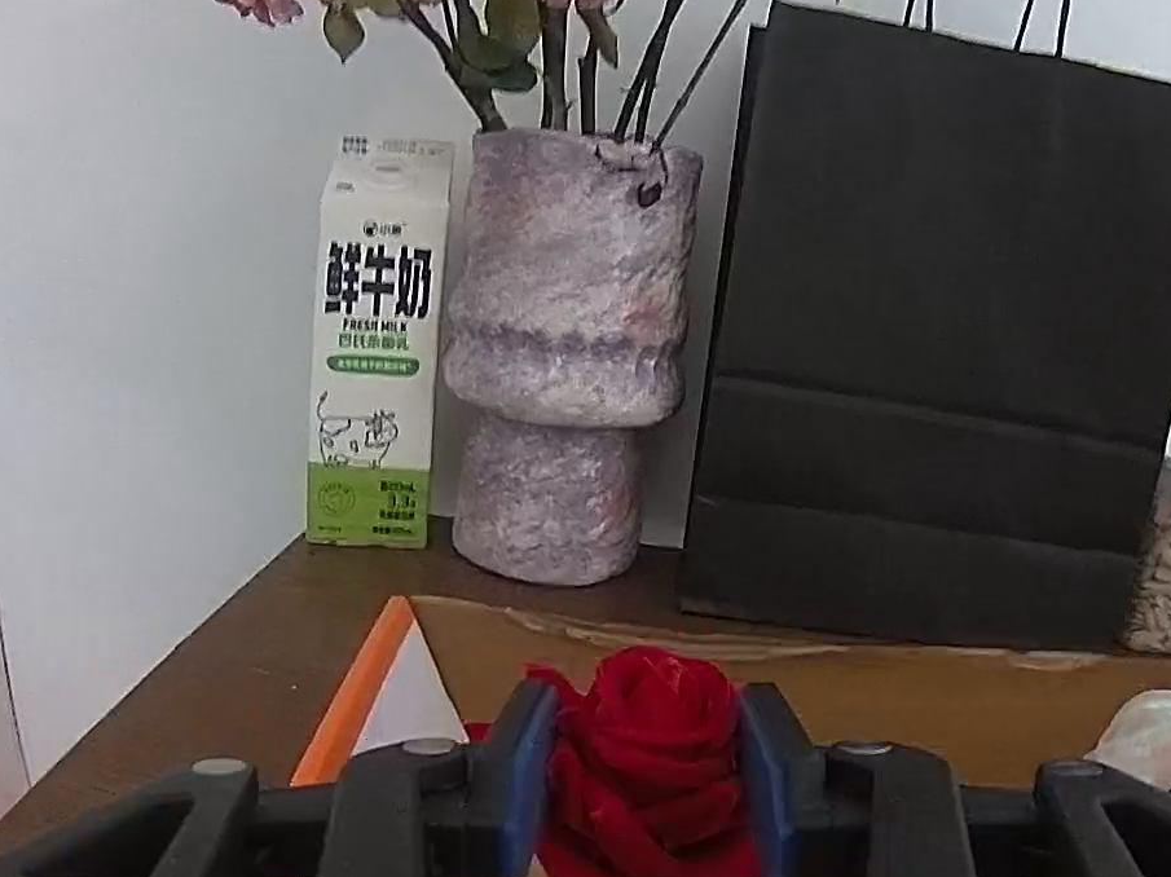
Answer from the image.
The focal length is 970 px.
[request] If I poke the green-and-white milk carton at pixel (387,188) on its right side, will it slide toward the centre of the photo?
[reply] no
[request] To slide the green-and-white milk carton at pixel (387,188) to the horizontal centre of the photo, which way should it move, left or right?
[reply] right
